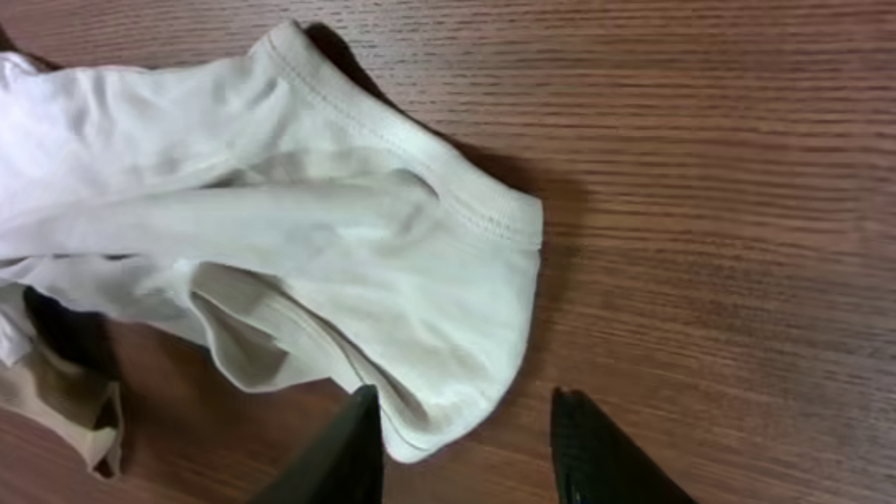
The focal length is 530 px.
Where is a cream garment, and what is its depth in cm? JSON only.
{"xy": [213, 198], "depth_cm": 19.9}
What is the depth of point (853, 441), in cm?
14.5
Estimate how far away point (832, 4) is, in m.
0.121
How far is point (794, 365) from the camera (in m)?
0.145
